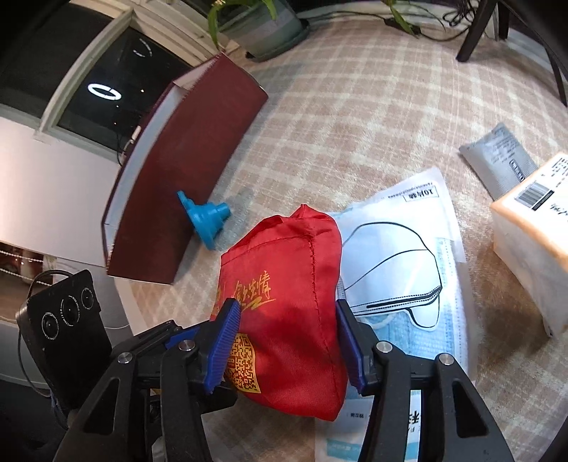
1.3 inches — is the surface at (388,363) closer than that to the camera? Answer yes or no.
No
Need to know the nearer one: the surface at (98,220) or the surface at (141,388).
The surface at (141,388) is nearer the lens.
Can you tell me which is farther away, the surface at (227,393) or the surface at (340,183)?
Probably the surface at (340,183).
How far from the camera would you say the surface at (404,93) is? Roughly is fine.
That's 6 inches.
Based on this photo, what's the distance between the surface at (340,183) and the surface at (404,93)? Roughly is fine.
5 inches
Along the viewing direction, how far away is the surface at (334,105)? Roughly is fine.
Approximately 8 inches.
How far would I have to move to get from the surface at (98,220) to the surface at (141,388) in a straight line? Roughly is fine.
It comes to 24 inches.
